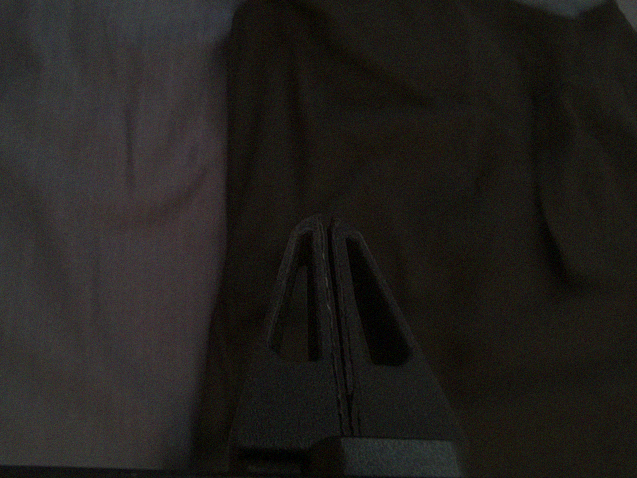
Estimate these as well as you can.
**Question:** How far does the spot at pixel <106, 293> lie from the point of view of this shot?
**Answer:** 19.9 cm.

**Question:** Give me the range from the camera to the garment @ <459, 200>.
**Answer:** 30.0 cm.

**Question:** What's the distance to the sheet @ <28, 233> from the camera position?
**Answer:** 19.2 cm.

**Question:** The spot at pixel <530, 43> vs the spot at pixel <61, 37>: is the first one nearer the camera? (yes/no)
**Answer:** No.

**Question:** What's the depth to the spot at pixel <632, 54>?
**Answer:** 38.9 cm.

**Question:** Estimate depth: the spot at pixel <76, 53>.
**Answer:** 21.8 cm.

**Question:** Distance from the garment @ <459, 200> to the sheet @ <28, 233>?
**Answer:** 25.7 cm.

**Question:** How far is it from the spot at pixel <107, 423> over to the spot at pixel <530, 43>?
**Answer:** 39.4 cm.

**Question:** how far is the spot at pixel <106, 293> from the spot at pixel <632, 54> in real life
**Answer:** 45.6 cm.

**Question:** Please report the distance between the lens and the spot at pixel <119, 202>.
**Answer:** 21.0 cm.

